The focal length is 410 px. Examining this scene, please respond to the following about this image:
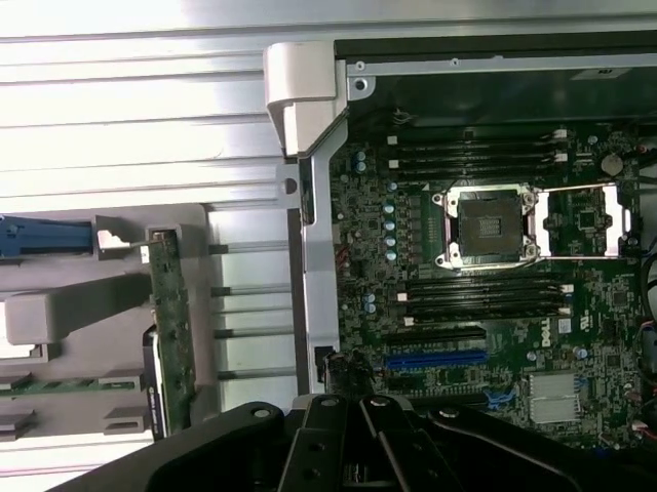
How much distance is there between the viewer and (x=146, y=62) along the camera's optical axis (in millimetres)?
368

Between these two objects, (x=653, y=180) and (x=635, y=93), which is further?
(x=653, y=180)

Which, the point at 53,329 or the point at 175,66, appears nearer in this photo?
the point at 53,329

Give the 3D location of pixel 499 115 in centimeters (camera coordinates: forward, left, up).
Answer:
(33.6, -14.4, 11.4)

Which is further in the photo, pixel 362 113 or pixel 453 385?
pixel 453 385

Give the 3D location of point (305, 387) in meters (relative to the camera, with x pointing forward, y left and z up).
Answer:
(0.367, 0.020, -0.125)

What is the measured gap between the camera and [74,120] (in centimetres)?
36.8

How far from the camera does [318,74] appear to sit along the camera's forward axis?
0.674 feet

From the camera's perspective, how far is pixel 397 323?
0.36 meters

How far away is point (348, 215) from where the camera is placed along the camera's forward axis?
359mm

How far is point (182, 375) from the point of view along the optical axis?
0.33 m

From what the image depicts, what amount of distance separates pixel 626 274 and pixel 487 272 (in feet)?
0.44

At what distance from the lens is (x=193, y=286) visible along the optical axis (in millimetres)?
371

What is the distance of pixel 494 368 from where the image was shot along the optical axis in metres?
0.37

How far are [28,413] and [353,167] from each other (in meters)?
0.37

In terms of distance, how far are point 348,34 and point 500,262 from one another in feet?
0.83

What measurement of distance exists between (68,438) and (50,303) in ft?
0.74

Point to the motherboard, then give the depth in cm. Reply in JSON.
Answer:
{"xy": [482, 287], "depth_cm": 36.4}

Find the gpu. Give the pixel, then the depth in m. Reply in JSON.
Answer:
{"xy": [171, 329], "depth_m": 0.315}
